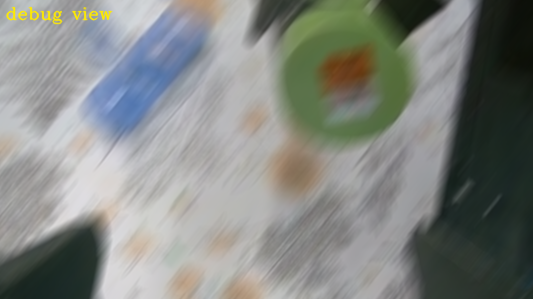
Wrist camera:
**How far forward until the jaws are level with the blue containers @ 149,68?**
23.8 centimeters

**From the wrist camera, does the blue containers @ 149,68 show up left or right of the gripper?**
Left

